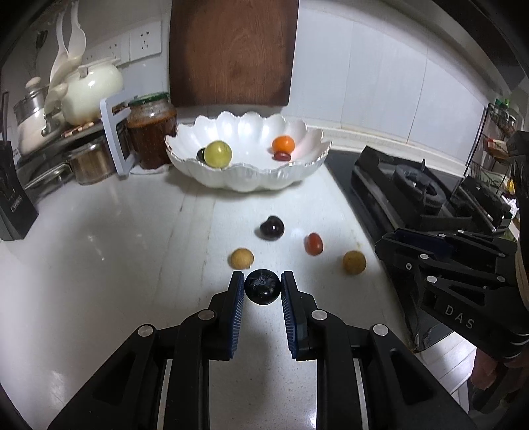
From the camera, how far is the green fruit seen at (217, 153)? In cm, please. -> 31.2 cm
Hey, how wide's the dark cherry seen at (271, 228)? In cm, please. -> 2.9 cm
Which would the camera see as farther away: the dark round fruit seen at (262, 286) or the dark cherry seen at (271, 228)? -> the dark cherry
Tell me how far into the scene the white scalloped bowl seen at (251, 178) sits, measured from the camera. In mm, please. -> 242 mm
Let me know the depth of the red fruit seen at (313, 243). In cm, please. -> 22.4 cm
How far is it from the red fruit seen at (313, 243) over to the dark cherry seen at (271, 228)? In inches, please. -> 2.0 in
